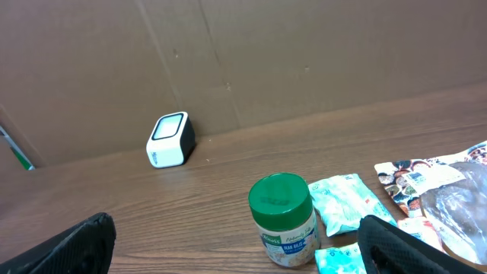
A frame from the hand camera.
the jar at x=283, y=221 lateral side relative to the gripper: right
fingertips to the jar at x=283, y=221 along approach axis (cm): 11.2
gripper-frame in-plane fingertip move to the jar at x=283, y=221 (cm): 4.0 right and 10.4 down
